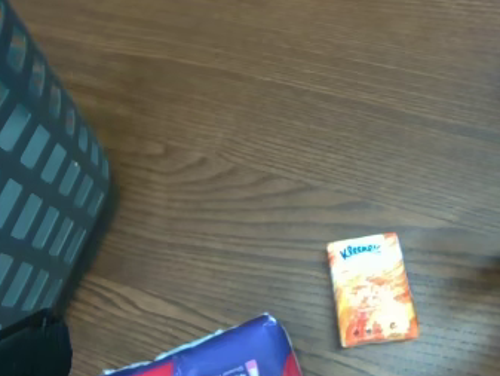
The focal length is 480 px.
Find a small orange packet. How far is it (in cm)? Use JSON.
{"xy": [367, 271], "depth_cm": 34.3}
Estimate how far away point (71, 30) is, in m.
0.494
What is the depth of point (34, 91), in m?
0.261
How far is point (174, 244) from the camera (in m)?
0.392
